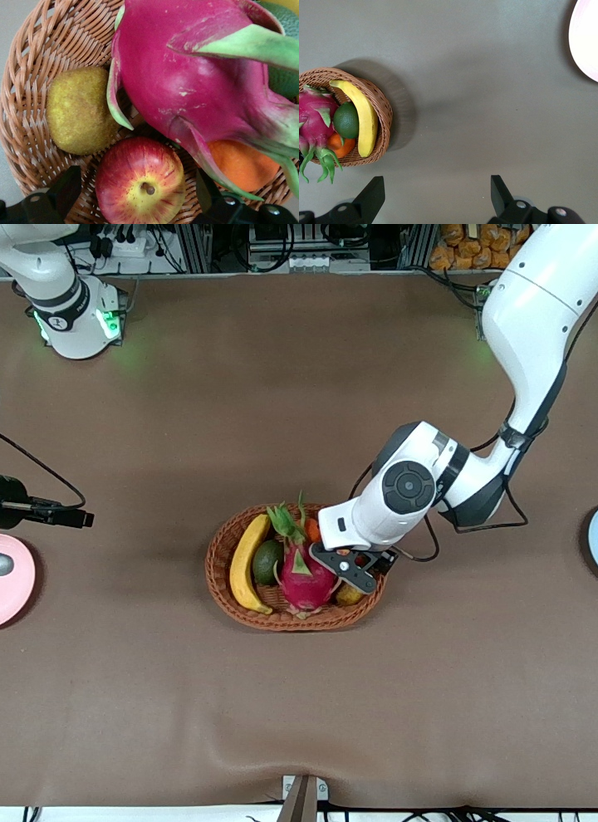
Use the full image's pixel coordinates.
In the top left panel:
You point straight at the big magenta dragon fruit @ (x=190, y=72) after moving 30 mm to the right and 84 mm up.
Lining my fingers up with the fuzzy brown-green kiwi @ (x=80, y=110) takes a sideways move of 38 mm to the left.
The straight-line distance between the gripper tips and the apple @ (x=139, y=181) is 27 mm.
